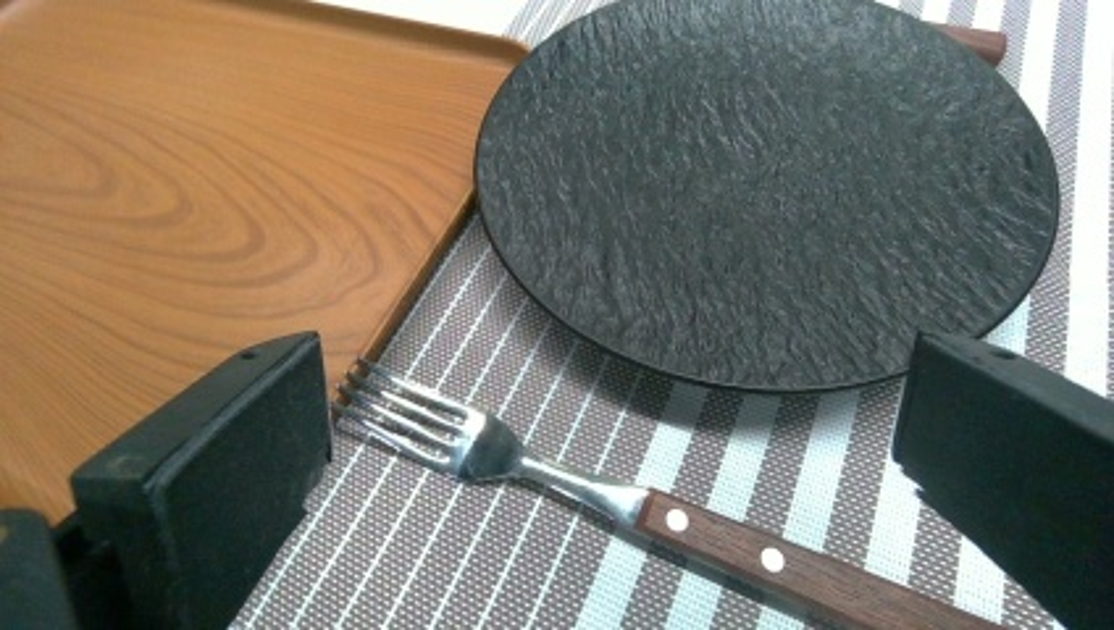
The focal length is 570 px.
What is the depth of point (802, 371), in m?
0.173
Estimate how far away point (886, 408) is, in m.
0.184
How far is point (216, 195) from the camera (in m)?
0.259
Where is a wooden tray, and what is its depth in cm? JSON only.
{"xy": [237, 135], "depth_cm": 27.9}
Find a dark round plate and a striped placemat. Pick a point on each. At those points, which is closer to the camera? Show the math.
Dark round plate: at (768, 187), depth ≈ 21.9 cm
Striped placemat: at (419, 549), depth ≈ 17.6 cm
Compare the depths: 17.6 < 21.9
Closer: striped placemat
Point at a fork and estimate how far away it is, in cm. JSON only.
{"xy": [450, 437], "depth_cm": 19.2}
